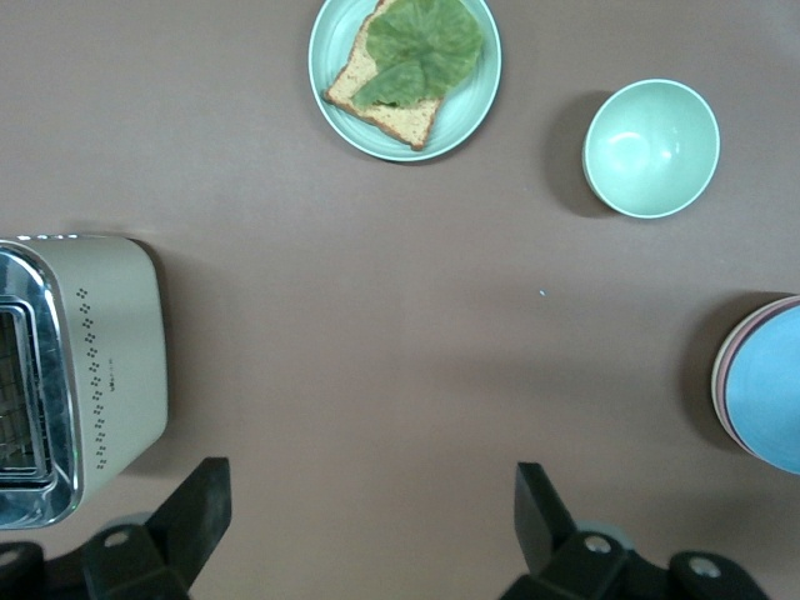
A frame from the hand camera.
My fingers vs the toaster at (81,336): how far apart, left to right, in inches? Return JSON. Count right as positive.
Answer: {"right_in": -10.5}
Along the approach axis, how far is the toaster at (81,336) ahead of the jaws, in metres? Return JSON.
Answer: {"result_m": 0.248}
